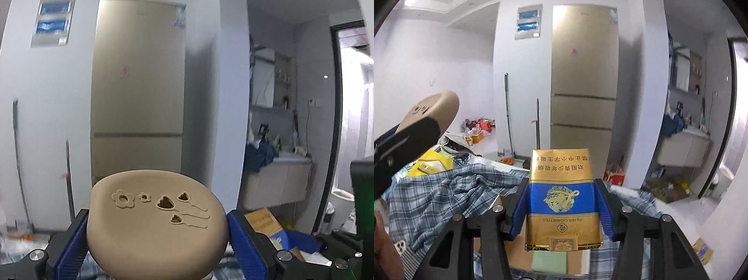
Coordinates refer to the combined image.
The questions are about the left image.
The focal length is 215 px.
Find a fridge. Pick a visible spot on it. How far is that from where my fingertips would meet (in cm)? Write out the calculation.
Where the fingertips would meet: at (160, 211), depth ≈ 13.1 cm
Fridge: at (138, 84), depth ≈ 111.8 cm
Forward = object depth − fingertip depth = 111.8 − 13.1 = 98.7 cm
Right of the fingertips ≈ -11.9 cm
Down from the fingertips ≈ -42.1 cm
Straight-line distance = √(forward² + right² + down²) = √(98.7² + (-11.9)² + (-42.1)²) = 108.0 cm
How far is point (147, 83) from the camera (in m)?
1.127
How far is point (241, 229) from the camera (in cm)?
9.5
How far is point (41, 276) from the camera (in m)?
0.063
